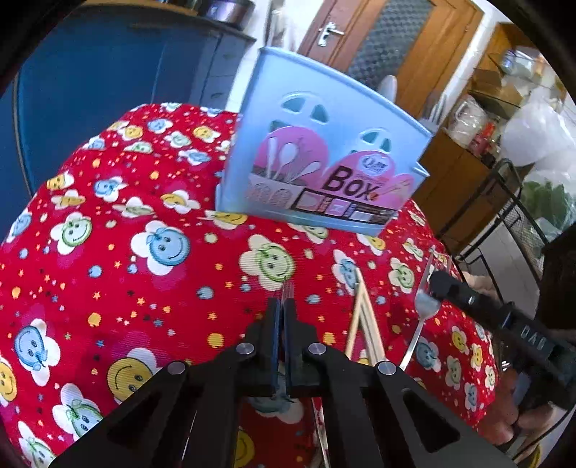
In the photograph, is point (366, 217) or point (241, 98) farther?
point (241, 98)

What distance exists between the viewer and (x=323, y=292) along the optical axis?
6.32 inches

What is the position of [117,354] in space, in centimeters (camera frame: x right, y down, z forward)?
(-8.8, 5.7, 8.2)

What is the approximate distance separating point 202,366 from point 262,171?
12.9 centimetres

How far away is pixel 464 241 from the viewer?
64.1cm

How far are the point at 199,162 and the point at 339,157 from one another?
6.20 inches

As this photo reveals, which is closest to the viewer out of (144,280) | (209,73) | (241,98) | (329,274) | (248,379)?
(248,379)

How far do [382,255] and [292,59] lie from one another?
0.630ft

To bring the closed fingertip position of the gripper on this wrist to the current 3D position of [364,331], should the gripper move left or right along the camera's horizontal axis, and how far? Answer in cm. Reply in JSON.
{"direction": "right", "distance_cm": 6.1}

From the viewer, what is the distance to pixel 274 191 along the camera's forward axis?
16.7 centimetres

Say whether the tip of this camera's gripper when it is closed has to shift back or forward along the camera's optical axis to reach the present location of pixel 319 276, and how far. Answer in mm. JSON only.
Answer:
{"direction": "forward", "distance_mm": 36}

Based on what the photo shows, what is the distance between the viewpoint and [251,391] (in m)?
0.066

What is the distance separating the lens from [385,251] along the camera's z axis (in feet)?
0.718

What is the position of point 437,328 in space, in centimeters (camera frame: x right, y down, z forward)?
(16.3, 8.7, 18.3)

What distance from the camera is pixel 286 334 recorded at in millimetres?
90

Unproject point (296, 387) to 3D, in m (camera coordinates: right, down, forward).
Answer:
(0.004, 0.048, 0.065)

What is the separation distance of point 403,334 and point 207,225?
0.609 ft

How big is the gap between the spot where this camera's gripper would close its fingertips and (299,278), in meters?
0.032

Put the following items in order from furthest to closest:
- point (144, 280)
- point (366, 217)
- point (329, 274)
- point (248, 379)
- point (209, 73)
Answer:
point (209, 73) > point (366, 217) > point (329, 274) > point (144, 280) > point (248, 379)

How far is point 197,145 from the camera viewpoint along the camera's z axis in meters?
0.251

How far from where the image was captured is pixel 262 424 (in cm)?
8.9

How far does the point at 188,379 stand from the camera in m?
0.063

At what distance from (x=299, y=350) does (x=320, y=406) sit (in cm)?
6.1

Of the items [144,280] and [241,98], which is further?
[241,98]

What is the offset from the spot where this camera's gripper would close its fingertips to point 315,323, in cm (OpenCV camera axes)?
(2.2, 1.7, 1.3)

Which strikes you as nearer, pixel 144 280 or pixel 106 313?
pixel 106 313

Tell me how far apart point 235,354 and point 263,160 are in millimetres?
122
